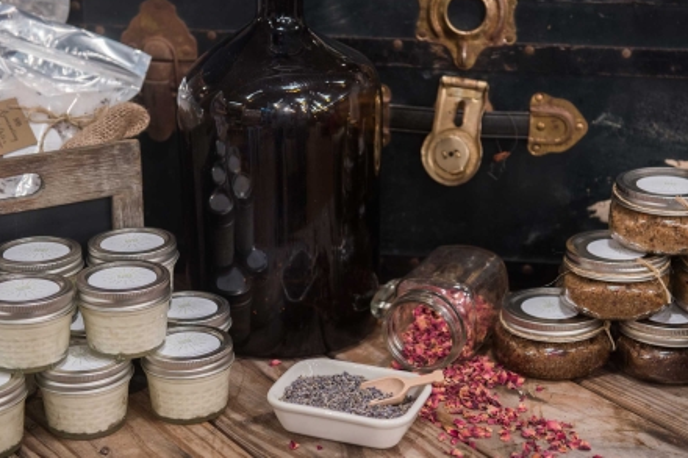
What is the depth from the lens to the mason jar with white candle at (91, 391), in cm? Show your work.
Edge pixels: (38, 377), (132, 376)
Physical size across the line of sight ≈ 11.5 cm
Size in pixels = sqrt((132 - 38)^2 + (377 - 376)^2) = 94 px
Focal length ≈ 980 px
Depth = focal length * physical size / size in pixels = 980 * 11.5 / 94 = 119.9 cm
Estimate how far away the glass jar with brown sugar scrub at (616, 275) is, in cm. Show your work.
Edge pixels: (560, 273), (670, 273)
Physical size across the line of sight ≈ 14.9 cm
Size in pixels = 670 - 560 = 110 px
Depth = focal length * physical size / size in pixels = 980 * 14.9 / 110 = 132.7 cm
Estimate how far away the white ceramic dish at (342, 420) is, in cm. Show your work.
Edge pixels: (270, 387), (419, 414)
Physical size across the line of sight ≈ 18.6 cm
Size in pixels = sqrt((419 - 270)^2 + (414 - 387)^2) = 151 px
Depth = focal length * physical size / size in pixels = 980 * 18.6 / 151 = 120.7 cm
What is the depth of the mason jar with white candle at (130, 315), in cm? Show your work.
Edge pixels: (125, 260), (126, 357)
Physical size across the line of sight ≈ 11.8 cm
Size in pixels = sqrt((126 - 125)^2 + (357 - 260)^2) = 97 px
Depth = focal length * physical size / size in pixels = 980 * 11.8 / 97 = 119.2 cm
